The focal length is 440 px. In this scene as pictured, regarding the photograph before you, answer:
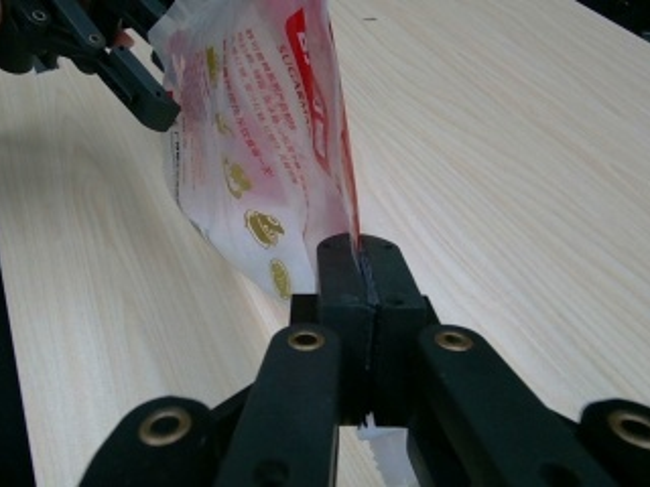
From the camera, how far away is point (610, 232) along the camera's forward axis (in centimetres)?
30.7

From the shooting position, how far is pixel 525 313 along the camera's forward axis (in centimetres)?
27.2

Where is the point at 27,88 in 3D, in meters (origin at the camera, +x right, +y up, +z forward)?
(-0.273, 0.143, 0.396)

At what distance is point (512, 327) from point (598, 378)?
51 millimetres

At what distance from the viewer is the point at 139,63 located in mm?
210

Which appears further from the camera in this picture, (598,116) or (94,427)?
(598,116)

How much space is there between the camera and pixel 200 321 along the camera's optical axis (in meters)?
0.27

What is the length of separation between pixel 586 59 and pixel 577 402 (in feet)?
1.10

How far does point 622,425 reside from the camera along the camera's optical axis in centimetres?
5.8

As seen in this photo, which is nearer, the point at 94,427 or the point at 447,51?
the point at 94,427

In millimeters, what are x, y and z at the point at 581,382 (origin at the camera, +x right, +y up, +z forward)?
(144, -78, 248)

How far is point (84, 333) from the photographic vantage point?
0.26 metres

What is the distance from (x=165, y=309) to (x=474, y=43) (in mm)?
379

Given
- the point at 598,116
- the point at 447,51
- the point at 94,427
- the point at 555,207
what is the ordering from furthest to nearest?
the point at 447,51 > the point at 598,116 > the point at 555,207 > the point at 94,427

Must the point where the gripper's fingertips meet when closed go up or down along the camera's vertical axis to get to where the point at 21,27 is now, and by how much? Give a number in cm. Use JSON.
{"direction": "up", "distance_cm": 10.4}

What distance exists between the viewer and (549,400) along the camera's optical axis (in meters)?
0.24

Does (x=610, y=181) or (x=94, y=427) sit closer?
(x=94, y=427)

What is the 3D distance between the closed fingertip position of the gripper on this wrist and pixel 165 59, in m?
0.17

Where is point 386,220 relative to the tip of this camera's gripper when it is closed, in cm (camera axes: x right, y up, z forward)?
(3.7, 2.3, 19.9)

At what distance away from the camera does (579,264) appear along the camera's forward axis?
11.50 inches

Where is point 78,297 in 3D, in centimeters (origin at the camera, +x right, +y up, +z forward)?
(-15.7, -3.4, 27.6)

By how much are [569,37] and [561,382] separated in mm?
362

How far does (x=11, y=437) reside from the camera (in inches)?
12.13

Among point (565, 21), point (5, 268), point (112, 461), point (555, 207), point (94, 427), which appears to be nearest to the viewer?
point (112, 461)

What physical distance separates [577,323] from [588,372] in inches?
1.18

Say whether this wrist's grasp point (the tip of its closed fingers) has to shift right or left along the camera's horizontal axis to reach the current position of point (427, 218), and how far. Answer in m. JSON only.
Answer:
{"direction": "right", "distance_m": 0.066}

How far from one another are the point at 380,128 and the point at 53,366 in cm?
28.5
